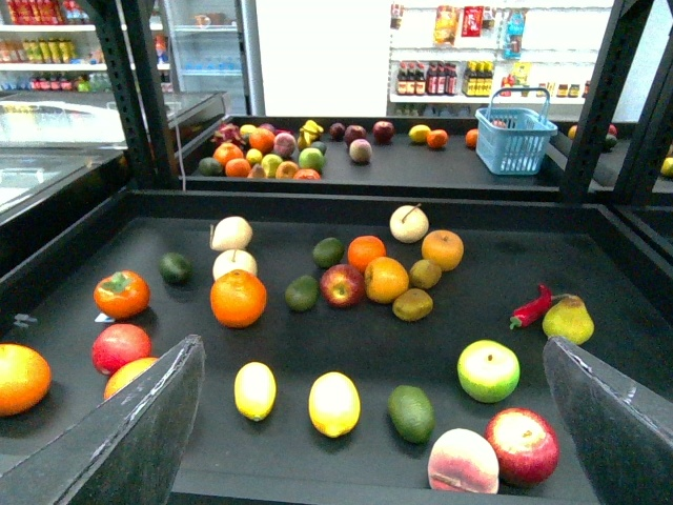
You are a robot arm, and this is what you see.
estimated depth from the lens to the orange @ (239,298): 68.9 cm
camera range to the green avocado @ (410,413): 52.7 cm
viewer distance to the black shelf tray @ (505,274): 87.9 cm
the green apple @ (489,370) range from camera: 56.9 cm
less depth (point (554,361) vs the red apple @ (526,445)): point (554,361)
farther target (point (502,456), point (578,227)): point (578,227)
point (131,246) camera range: 97.4 cm
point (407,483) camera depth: 49.3 cm
